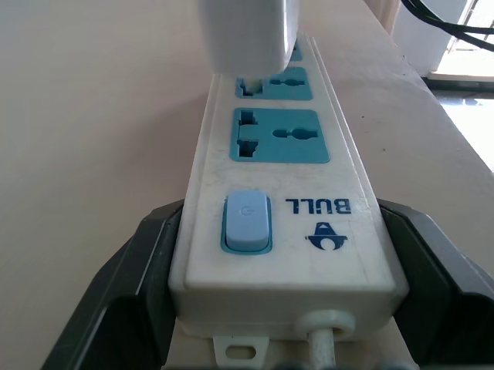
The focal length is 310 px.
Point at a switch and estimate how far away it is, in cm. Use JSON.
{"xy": [248, 215], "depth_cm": 8.0}
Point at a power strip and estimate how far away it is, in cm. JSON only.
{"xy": [328, 271], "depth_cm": 6.9}
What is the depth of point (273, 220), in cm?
8.1
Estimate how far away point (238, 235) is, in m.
0.075
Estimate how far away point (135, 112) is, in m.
0.177
